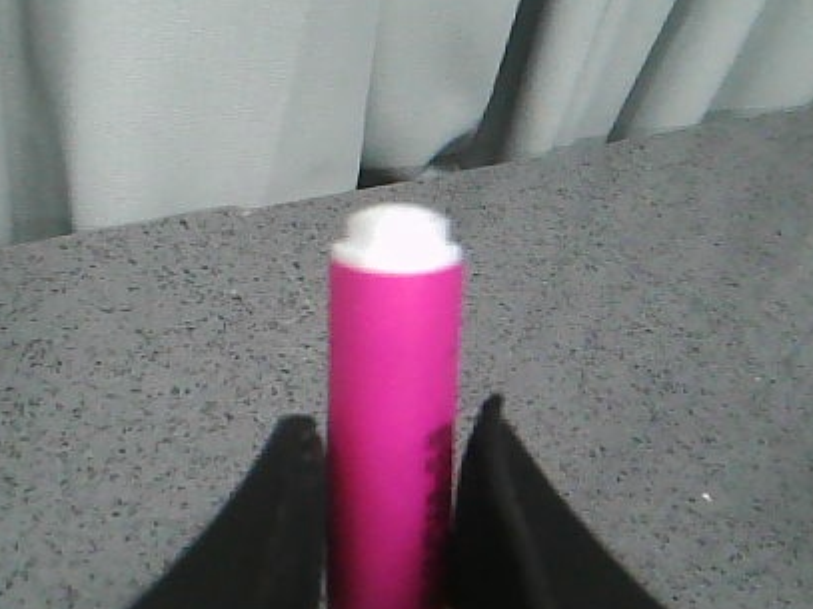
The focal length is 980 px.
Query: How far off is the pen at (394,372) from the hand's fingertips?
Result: 2.7 centimeters
